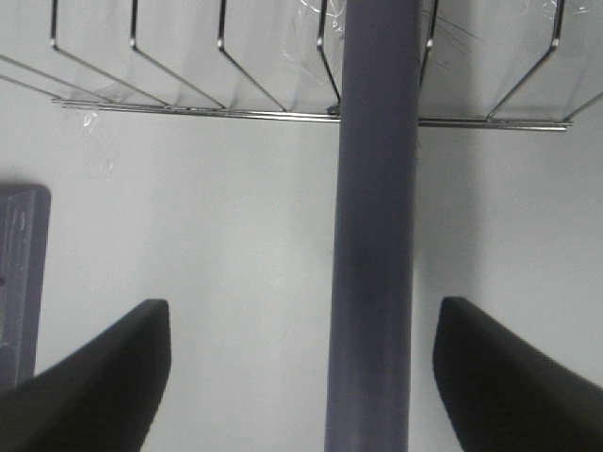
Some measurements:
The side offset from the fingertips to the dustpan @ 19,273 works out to 18.9 cm left.
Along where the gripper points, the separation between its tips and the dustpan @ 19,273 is 19.1 cm.
